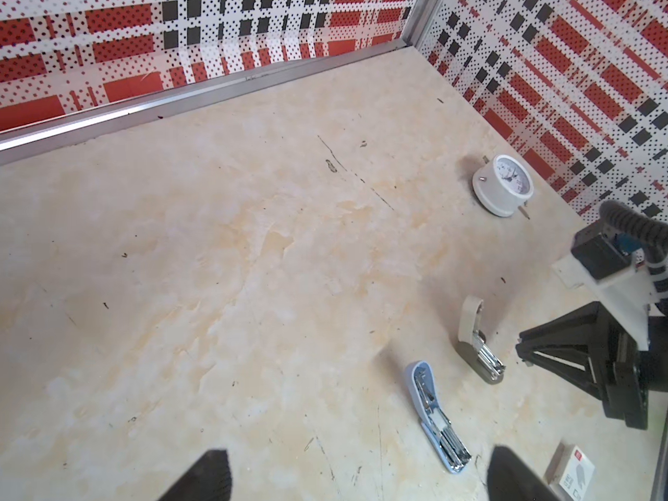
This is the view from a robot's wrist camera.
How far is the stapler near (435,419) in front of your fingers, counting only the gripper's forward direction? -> 19.1 cm.
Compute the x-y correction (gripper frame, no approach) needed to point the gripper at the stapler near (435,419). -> Right 8.0 cm, down 19.9 cm.
